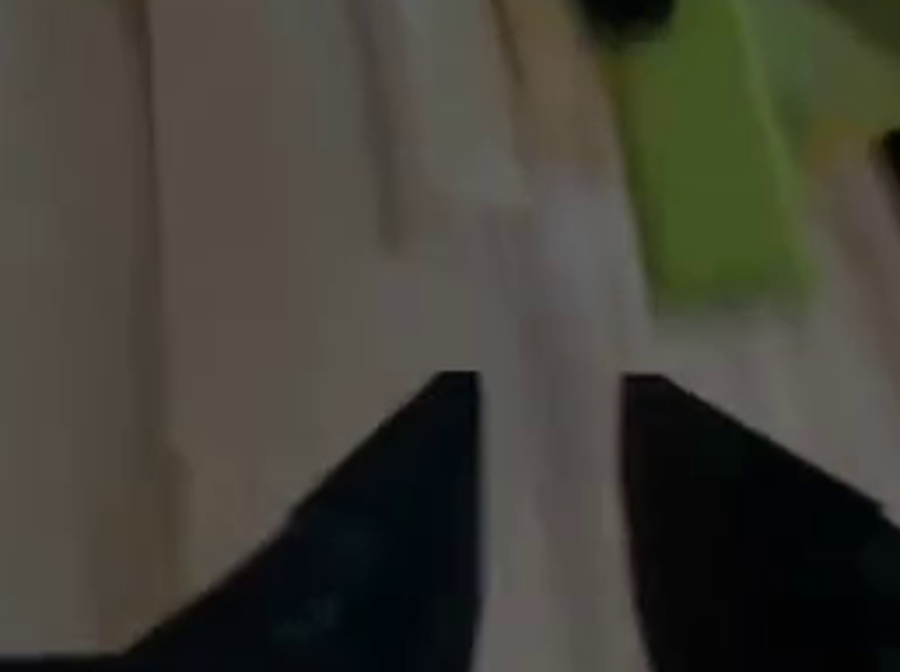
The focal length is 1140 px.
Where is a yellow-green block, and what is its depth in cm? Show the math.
Pixel: (702, 141)
Edges: (618, 107), (765, 79)
Apparent span = √((765 - 618)² + (107 - 79)²) = 150 px
Real span ≈ 2.3 cm
Depth = focal length · real span / apparent span = 1140 · 2.3 / 150 = 17.5 cm
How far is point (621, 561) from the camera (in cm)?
33.3
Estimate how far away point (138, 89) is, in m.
0.317
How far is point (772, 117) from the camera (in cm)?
17.2
